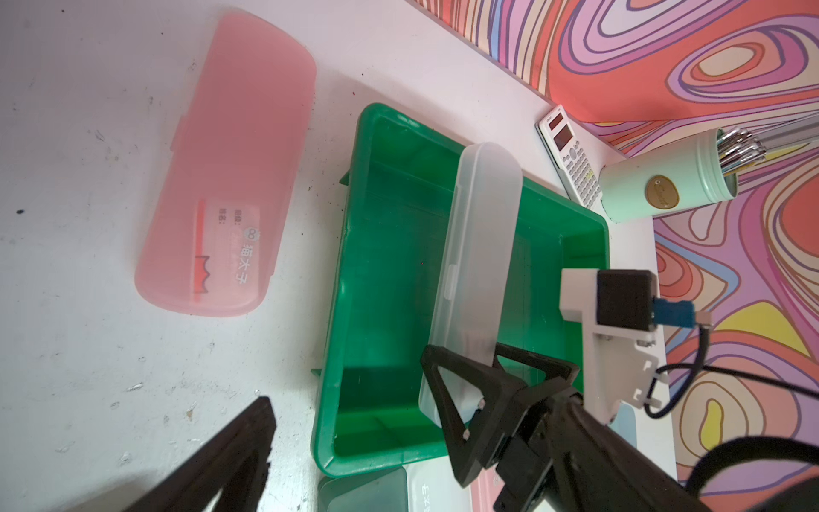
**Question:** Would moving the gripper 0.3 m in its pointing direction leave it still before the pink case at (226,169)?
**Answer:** no

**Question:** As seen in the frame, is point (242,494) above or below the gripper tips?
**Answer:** below

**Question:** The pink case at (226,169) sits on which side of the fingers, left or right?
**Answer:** left

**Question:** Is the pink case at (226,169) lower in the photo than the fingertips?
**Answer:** no

